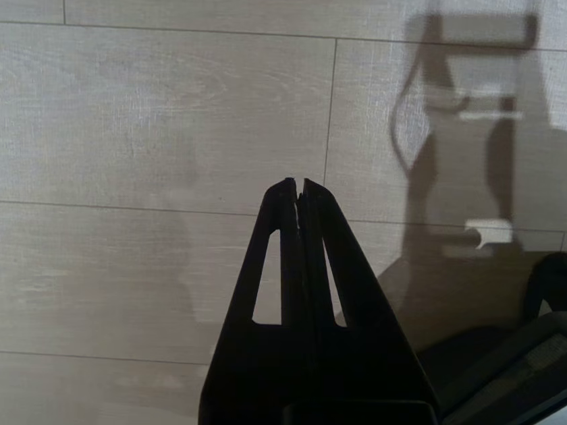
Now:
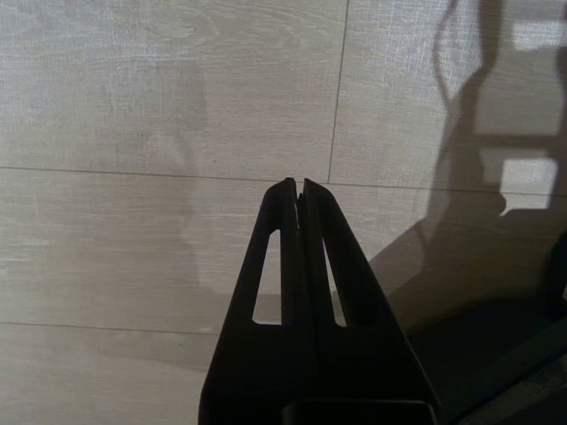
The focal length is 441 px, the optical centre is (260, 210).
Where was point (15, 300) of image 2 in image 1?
[30, 329]
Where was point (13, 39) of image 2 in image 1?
[53, 93]
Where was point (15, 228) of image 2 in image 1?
[38, 259]
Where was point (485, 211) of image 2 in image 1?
[463, 244]
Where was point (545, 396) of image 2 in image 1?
[514, 387]
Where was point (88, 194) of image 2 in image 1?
[107, 228]
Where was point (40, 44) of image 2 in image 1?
[75, 98]
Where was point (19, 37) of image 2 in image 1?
[58, 92]
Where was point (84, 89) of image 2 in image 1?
[110, 135]
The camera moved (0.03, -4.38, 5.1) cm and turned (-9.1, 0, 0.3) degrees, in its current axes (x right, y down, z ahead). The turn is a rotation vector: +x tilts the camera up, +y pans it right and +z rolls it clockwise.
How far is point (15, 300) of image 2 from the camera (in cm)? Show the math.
Same point in image 1: (30, 329)
Lens distortion: small
With the camera's turn undone = (30, 329) rotated by (9.1, 0, -0.3) degrees = (37, 258)
Shift in y = 258 − 300 = -42 px
Pixels from centre = 258 − 210 = 48 px
Depth = (focal length × move down − pixels from centre × move ahead) ÷ shift = (441 × (-4.38) − 48 × 5.1) ÷ (-42) = (-1931.58 − 244.8) ÷ (-42) = -2176.38 ÷ (-42) = 51.8 cm
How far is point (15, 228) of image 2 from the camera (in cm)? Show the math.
Same point in image 1: (38, 259)
Lens distortion: small
With the camera's turn undone = (38, 259) rotated by (9.1, 0, -0.3) degrees = (39, 190)
Shift in y = 190 − 228 = -38 px
Pixels from centre = 190 − 210 = -20 px
Depth = (focal length × move down − pixels from centre × move ahead) ÷ shift = (441 × (-4.38) − (-20) × 5.1) ÷ (-38) = (-1931.58 − (-102)) ÷ (-38) = -1829.58 ÷ (-38) = 48.1 cm
